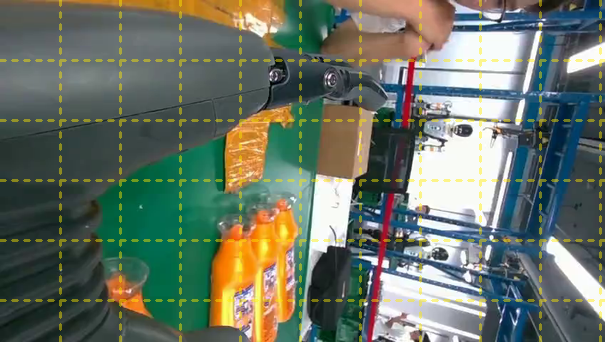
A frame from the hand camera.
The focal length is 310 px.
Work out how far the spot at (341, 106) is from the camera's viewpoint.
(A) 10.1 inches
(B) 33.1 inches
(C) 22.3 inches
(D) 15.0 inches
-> B
